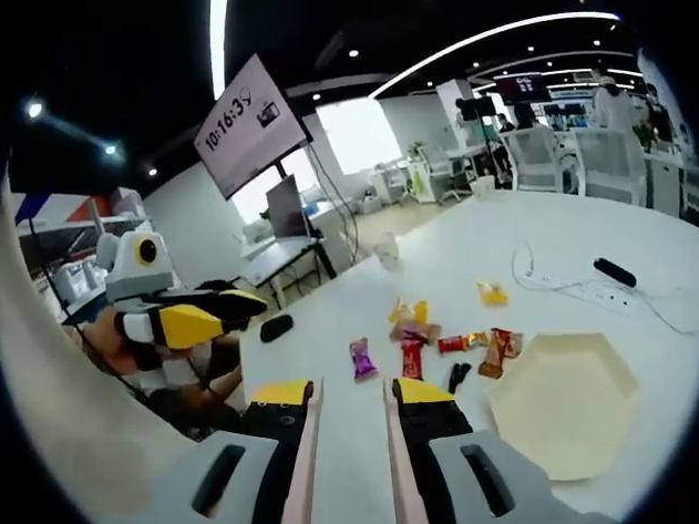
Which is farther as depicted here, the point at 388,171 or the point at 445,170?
the point at 388,171

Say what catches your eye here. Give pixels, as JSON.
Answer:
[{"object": "beige hexagonal tray", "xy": [565, 412]}]

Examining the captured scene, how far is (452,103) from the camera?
4772 mm

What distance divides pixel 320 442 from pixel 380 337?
0.224m

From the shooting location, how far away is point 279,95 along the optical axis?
1.687 feet

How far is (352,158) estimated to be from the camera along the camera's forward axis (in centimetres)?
490.2

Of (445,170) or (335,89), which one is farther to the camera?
(335,89)

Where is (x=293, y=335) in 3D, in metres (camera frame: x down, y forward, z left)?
(0.178, 0.543, 0.139)

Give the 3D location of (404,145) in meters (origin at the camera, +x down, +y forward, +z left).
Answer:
(-2.896, 5.195, -1.355)

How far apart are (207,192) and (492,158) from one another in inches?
201.15

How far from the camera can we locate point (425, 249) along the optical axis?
0.673 m

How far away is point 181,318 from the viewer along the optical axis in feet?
0.370

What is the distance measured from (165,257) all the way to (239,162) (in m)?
0.707

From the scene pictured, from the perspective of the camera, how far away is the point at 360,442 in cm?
24.3

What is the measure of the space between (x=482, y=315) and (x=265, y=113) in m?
0.761

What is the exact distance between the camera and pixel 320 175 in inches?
186.49

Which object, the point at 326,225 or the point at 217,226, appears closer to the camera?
the point at 326,225

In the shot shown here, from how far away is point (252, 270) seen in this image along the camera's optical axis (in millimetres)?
843
